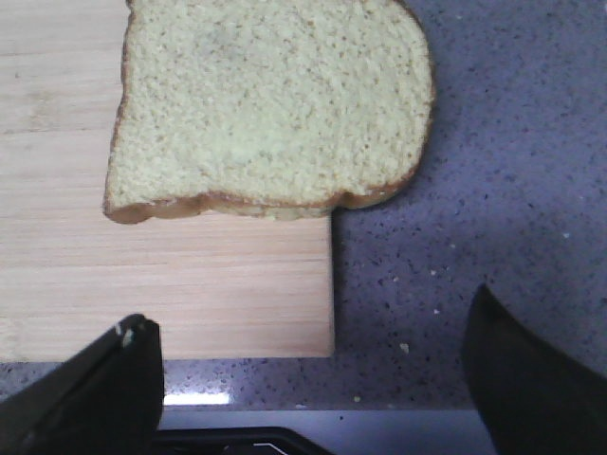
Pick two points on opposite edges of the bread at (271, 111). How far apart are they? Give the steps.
Actual size: about 13.8 cm
Edge pixels: (119, 111), (430, 111)
Size in the image = 430 - 119 = 311 px
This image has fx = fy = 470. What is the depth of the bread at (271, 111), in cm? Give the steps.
Distance = focal length * actual size / size in the image = 470 * 13.8 / 311 = 20.9 cm
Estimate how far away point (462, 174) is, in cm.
22.7
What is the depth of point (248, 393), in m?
0.208
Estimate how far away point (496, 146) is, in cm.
22.9
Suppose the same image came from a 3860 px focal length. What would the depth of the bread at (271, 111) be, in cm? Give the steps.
Distance = focal length * actual size / size in the image = 3860 * 13.8 / 311 = 171.3 cm
